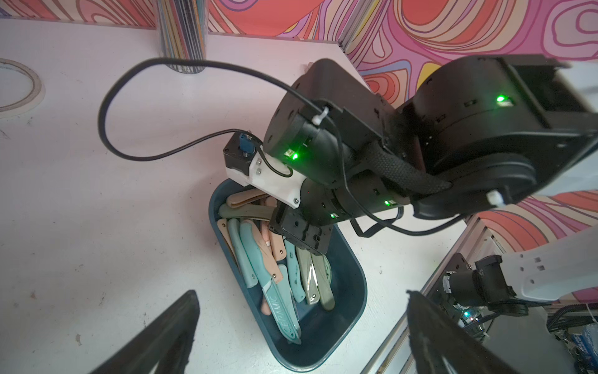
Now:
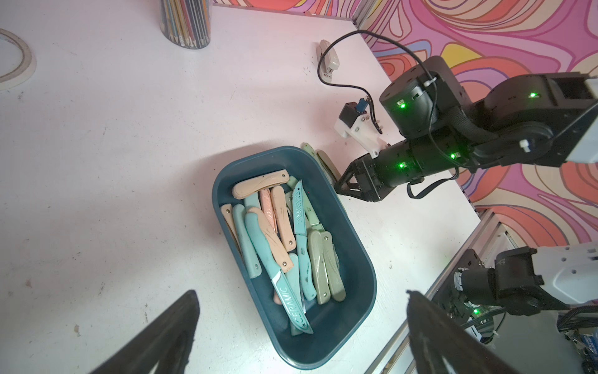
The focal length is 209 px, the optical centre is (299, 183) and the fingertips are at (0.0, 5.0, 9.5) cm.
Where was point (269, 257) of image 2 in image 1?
[260, 265]
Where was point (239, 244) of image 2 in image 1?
[235, 254]
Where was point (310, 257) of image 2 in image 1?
[300, 266]
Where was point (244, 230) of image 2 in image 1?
[239, 241]
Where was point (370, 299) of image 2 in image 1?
[361, 304]
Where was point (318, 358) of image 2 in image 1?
[311, 362]
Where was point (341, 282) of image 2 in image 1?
[331, 291]
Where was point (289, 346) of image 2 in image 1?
[284, 350]
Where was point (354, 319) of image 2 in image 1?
[345, 325]
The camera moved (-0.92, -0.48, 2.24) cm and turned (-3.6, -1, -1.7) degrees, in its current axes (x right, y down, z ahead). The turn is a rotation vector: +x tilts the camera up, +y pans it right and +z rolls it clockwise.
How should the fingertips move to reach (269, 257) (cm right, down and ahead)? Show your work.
Match in image 1: (260, 265)
Lens distortion: small
With the camera's turn undone = (260, 265) rotated by (3.6, 1, 1.7) degrees = (262, 249)
Disparity in y = 249 - 257 = -8 px, too small to triangulate
Estimated depth ≈ 28.1 cm
Right of the camera ≈ -4.0 cm
Down from the camera ≈ 9.2 cm
From the fingertips = (right, down, depth) - fingertips = (-4.0, 9.2, 28.1) - (0.0, 5.0, 9.5) = (-4.0, 4.2, 18.6) cm
Between the fingers? no
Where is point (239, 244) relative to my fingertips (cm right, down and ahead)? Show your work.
Match in image 1: (235, 254)
Lens distortion: small
With the camera's turn undone = (235, 254) rotated by (3.6, 1, 1.7) degrees = (238, 238)
Disparity in y = 238 - 244 = -6 px, too small to triangulate
Estimated depth ≈ 27.9 cm
Right of the camera ≈ -8.0 cm
Down from the camera ≈ 7.5 cm
From the fingertips = (right, down, depth) - fingertips = (-8.0, 7.5, 27.9) - (0.0, 5.0, 9.5) = (-8.0, 2.5, 18.4) cm
Between the fingers? no
